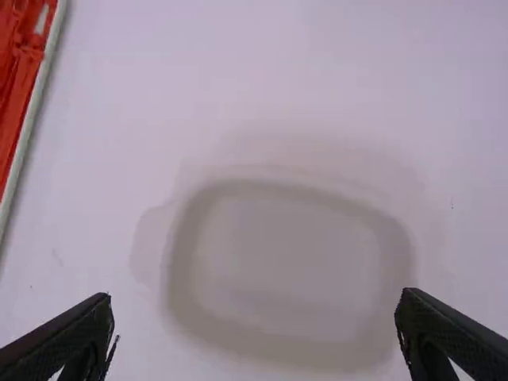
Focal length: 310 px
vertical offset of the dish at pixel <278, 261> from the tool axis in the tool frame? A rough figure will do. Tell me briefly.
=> Shift 98mm down.
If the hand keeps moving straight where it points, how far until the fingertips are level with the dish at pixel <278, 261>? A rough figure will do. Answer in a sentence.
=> The approach-axis offset between the TCP and the dish at pixel <278, 261> is 148mm.
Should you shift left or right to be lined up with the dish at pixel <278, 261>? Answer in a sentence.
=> Relative to the gripper, the dish at pixel <278, 261> is on the right.
